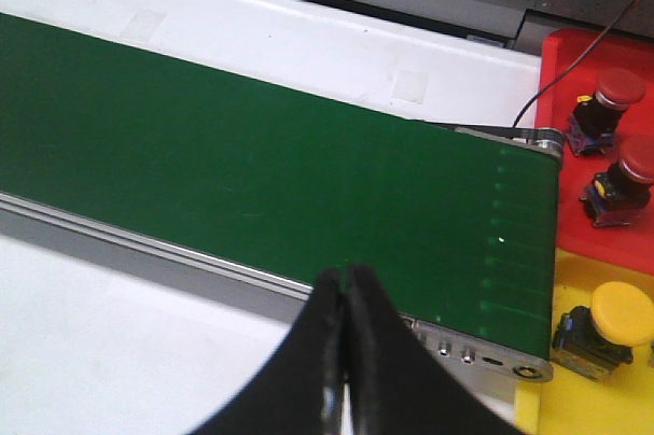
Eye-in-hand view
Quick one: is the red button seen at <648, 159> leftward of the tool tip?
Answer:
No
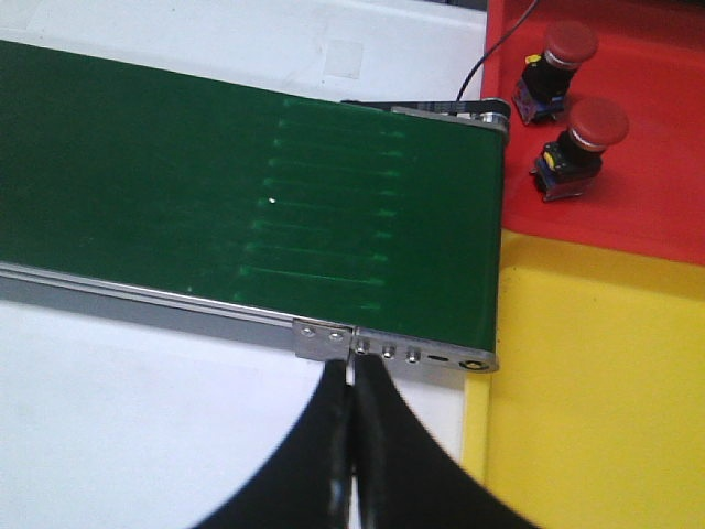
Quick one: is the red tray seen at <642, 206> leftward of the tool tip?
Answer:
No
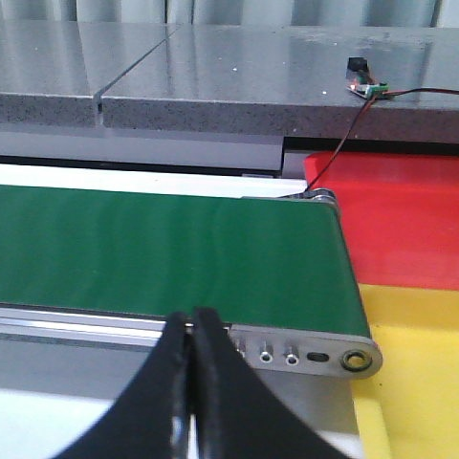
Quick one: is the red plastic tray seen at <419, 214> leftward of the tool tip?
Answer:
No
